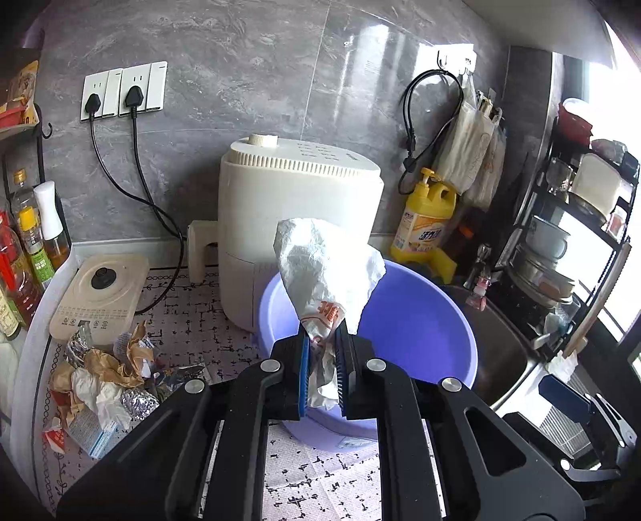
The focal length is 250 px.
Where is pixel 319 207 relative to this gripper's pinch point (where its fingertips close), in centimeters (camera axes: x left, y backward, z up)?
(0.0, -11.7, 8.5)

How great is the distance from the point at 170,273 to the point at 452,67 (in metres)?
0.794

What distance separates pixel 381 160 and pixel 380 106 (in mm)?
122

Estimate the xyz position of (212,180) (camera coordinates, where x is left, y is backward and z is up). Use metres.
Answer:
(0.196, -0.406, 0.139)

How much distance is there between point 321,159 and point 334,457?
336 millimetres

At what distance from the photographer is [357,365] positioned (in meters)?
0.079

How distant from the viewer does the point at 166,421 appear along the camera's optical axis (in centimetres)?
4.7

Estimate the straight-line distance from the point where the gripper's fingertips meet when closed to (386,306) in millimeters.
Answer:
176

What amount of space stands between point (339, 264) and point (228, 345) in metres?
0.285

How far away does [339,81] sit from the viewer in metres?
0.376

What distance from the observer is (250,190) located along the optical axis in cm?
23.2

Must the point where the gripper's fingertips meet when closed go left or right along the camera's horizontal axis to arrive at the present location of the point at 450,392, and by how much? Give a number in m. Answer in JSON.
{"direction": "right", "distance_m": 0.040}

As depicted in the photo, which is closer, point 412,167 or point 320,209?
point 320,209

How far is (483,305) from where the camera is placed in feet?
1.414

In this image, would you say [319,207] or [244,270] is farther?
[244,270]

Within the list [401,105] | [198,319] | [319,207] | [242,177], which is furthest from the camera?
[401,105]

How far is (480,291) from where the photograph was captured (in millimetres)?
445

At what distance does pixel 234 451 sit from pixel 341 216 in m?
0.240

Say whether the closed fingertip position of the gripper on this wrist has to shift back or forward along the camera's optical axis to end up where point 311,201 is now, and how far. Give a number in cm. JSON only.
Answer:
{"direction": "forward", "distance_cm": 11.1}

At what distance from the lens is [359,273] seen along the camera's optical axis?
117mm

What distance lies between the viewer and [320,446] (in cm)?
20.0

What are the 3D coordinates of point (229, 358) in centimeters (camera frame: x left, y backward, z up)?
(12.5, -30.5, -14.0)

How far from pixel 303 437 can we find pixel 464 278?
0.579 m

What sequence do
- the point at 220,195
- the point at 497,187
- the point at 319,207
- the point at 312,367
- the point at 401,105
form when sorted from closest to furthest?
the point at 312,367 → the point at 319,207 → the point at 220,195 → the point at 401,105 → the point at 497,187

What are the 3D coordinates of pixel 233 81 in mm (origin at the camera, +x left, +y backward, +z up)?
(145, -318, 295)

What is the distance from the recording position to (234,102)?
1.121 feet

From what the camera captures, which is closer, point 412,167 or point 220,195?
point 220,195
